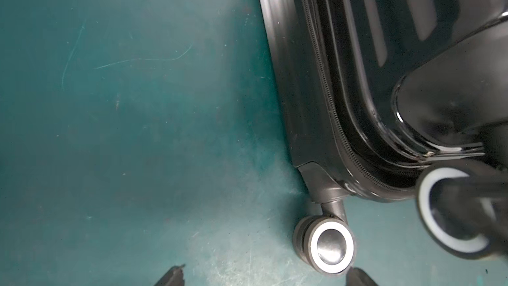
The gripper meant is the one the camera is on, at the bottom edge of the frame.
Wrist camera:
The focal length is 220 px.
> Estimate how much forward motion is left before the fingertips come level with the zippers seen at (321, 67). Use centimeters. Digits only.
14.0
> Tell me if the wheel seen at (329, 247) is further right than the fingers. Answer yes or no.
Yes.
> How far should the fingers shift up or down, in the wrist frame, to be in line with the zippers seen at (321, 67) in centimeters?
up by 6.8
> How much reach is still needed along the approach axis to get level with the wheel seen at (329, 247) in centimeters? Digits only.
9.6
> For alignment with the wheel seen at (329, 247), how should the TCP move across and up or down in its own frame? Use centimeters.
right by 6.1, down by 8.3
